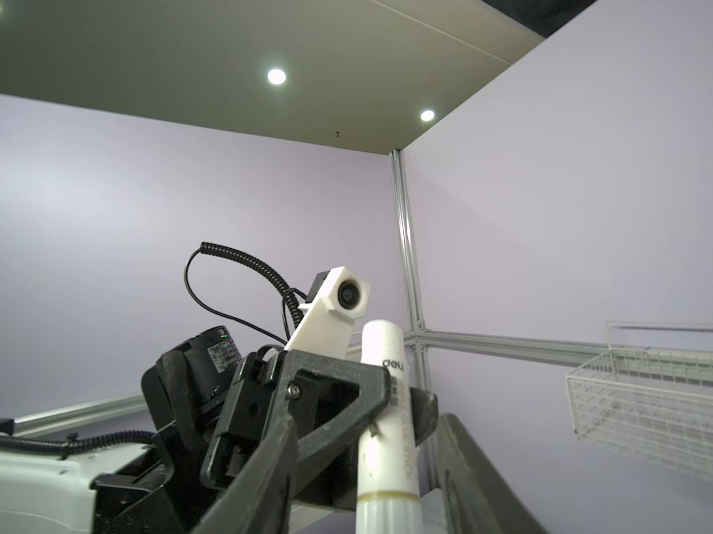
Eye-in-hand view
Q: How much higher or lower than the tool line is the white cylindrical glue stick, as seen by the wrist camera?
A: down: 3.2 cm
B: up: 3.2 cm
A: A
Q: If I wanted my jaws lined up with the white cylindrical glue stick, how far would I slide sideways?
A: right: 0.8 cm
